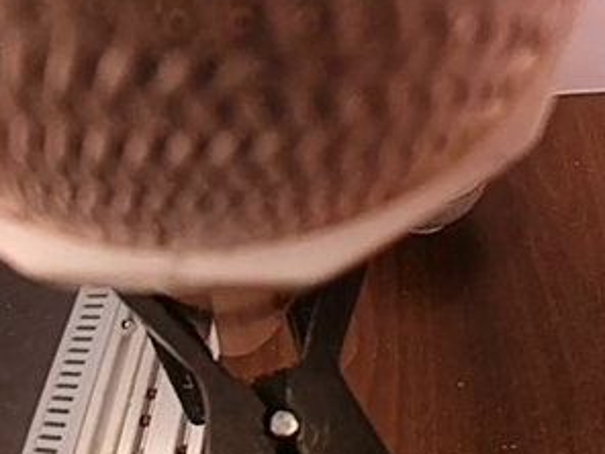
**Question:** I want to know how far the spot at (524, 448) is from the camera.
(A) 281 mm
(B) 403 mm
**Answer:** B

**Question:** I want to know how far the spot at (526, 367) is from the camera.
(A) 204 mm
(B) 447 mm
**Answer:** B

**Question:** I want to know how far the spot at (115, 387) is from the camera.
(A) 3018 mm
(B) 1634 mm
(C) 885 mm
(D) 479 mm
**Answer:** D

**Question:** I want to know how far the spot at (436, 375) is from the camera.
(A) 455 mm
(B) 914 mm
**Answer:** A

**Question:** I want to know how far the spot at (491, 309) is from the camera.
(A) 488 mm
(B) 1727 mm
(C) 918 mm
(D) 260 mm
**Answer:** A

